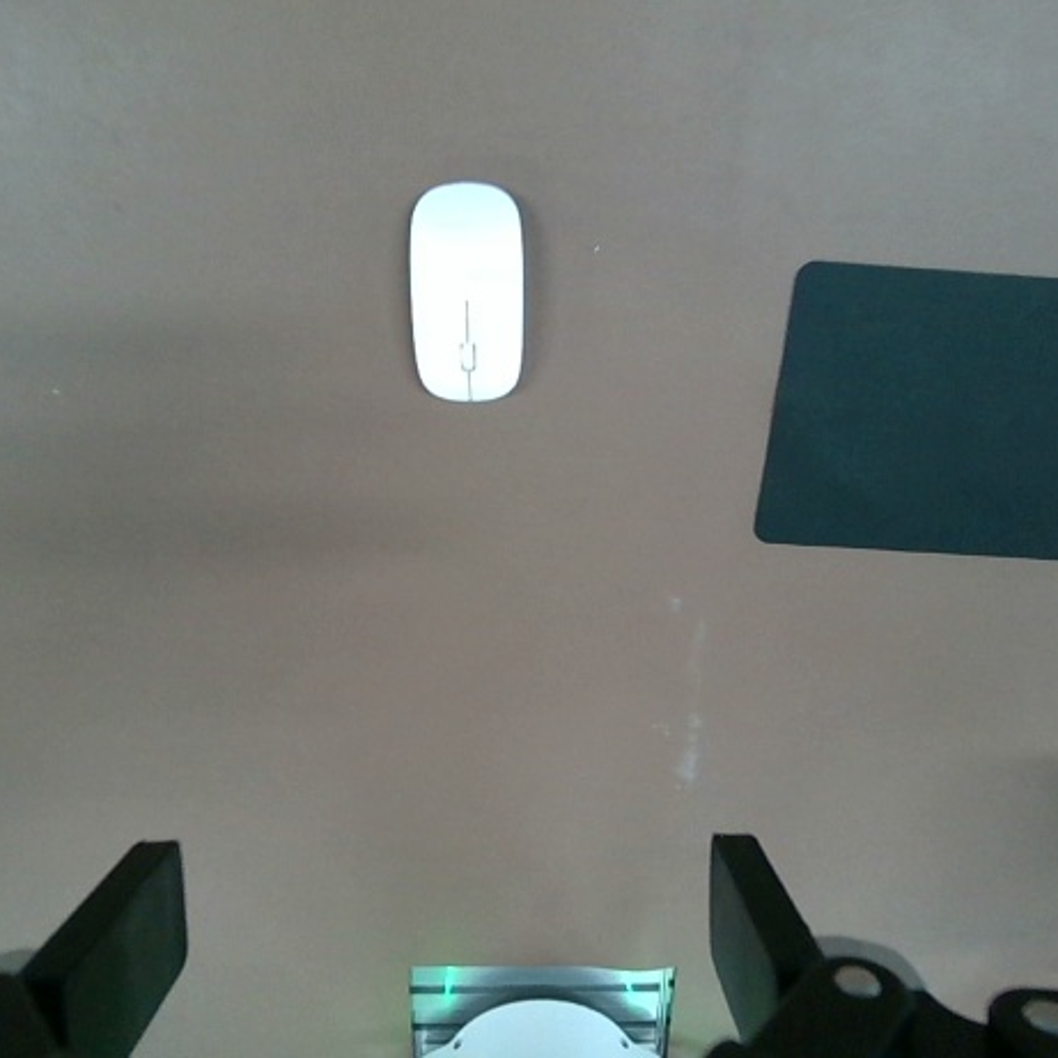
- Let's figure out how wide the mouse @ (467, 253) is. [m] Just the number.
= 0.057
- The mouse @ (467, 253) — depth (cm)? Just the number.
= 45.6
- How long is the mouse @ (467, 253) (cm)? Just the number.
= 11.2
